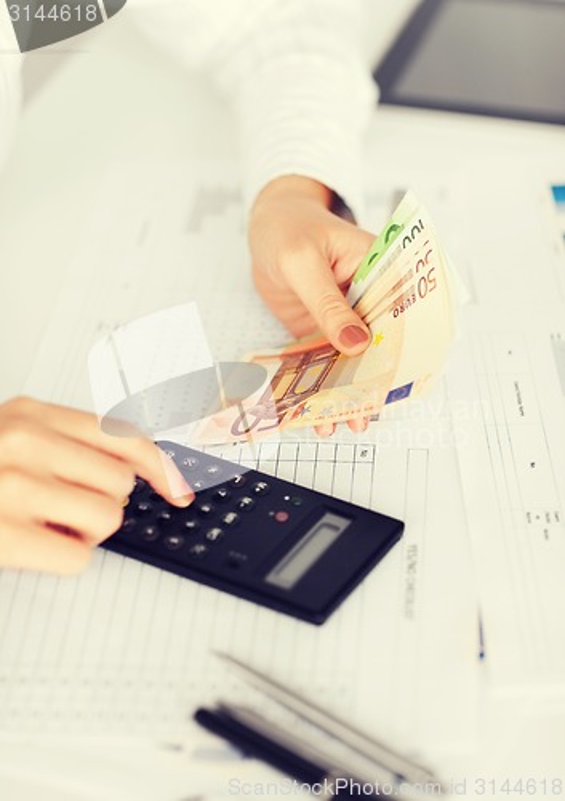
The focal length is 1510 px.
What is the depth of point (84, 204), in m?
0.844
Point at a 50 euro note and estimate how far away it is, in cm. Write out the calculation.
Pixel: (380, 369)
Endpoints: (204, 442), (447, 266)
Size in the image = √((447 − 204)² + (442 − 266)²) = 300 px
Physical size ≈ 13.2 cm
Distance = focal length × physical size ÷ size in the image = 1510 × 13.2 ÷ 300 = 66.4 cm
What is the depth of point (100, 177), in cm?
86.5
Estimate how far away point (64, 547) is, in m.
0.595
